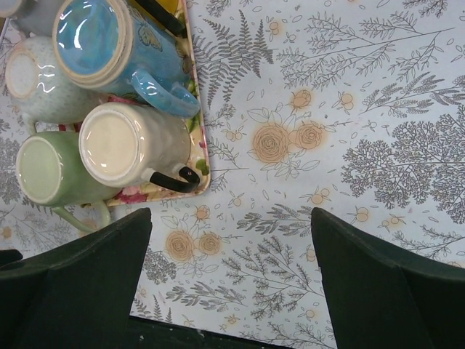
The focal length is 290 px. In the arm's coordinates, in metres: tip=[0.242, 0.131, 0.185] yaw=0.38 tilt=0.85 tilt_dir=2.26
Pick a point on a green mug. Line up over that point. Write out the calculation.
Green mug: at (54, 178)
Where the gripper would land: (284, 184)
Gap right in the image ≈ -0.222 m
Gap up in the image ≈ 0.008 m
Image right, in the arm's axes = (cos(yaw), sin(yaw)) = (cos(0.38), sin(0.38)) = (0.929, 0.371)
Image up, in the arm's axes = (-sin(yaw), cos(yaw)) = (-0.371, 0.929)
Move = gap right · image right + gap up · image up = -0.222 · (0.929, 0.371) + 0.008 · (-0.371, 0.929) = (-0.209, -0.075) m
Target = tip + move = (0.242, 0.131) + (-0.209, -0.075) = (0.033, 0.056) m
Length of the move = √((-0.209)² + (-0.075)²) = 0.222 m
Lined up before moving (within 0.02 m)? 0.222 ≥ 0.02, so no
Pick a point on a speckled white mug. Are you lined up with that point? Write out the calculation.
Speckled white mug: at (46, 96)
Where the gripper would land: (284, 184)
Gap right in the image ≈ -0.239 m
Gap up in the image ≈ 0.094 m
Image right, in the arm's axes = (cos(yaw), sin(yaw)) = (cos(0.38), sin(0.38)) = (0.929, 0.371)
Image up, in the arm's axes = (-sin(yaw), cos(yaw)) = (-0.371, 0.929)
Move = gap right · image right + gap up · image up = -0.239 · (0.929, 0.371) + 0.094 · (-0.371, 0.929) = (-0.257, -0.001) m
Target = tip + move = (0.242, 0.131) + (-0.257, -0.001) = (-0.015, 0.130) m
Length of the move = √((-0.257)² + (-0.001)²) = 0.257 m
Lined up (within 0.02 m)? 0.257 ≥ 0.02, so no
